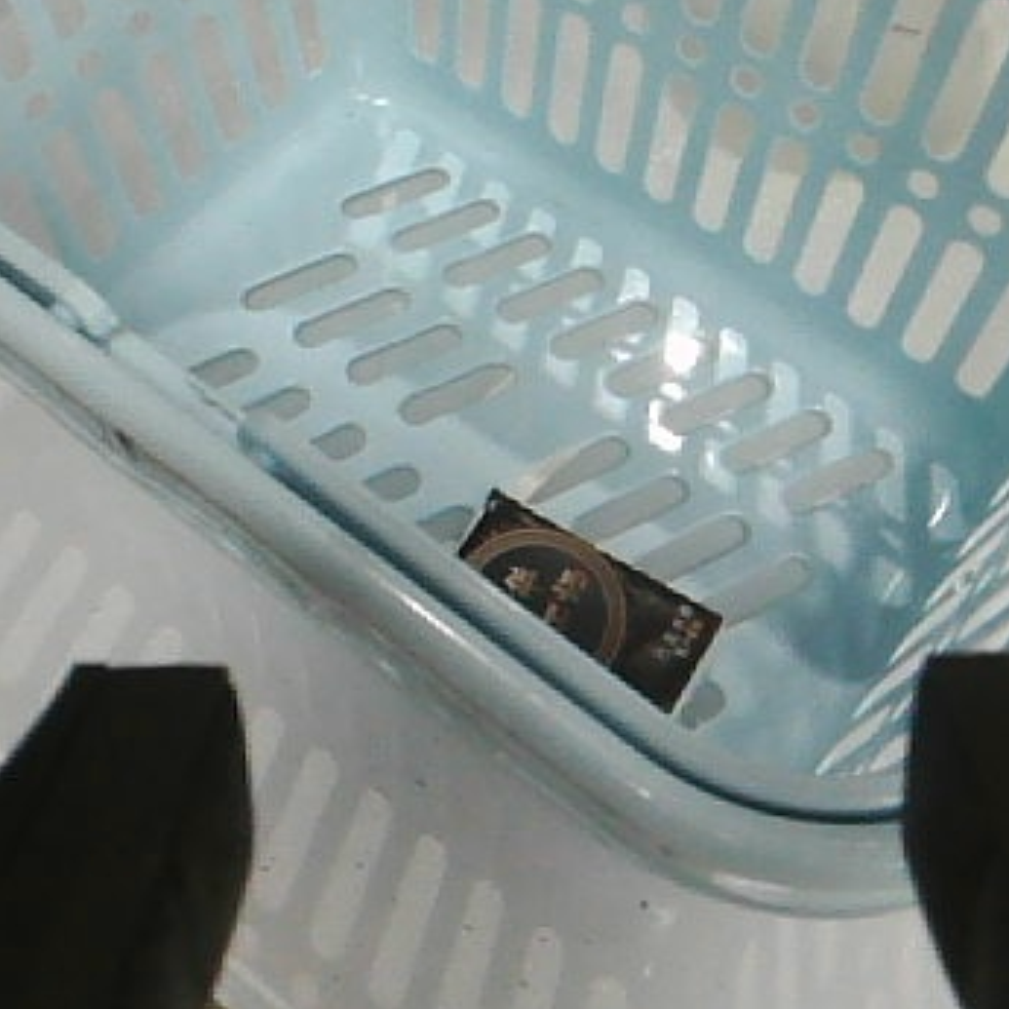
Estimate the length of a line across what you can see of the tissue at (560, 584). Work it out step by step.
Actual size ≈ 7.0 cm
Edges: (472, 531), (698, 666)
Size in the image = √((698 - 472)² + (666 - 531)²) = 263 px
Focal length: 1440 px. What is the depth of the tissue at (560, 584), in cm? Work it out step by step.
Distance = focal length × actual size / size in the image = 1440 × 7.0 / 263 = 38.3 cm
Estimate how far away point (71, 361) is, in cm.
24.1
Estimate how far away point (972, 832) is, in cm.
9.8
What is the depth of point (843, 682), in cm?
40.5
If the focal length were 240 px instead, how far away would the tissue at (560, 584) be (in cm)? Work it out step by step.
Distance = focal length × actual size / size in the image = 240 × 7.0 / 263 = 6.4 cm
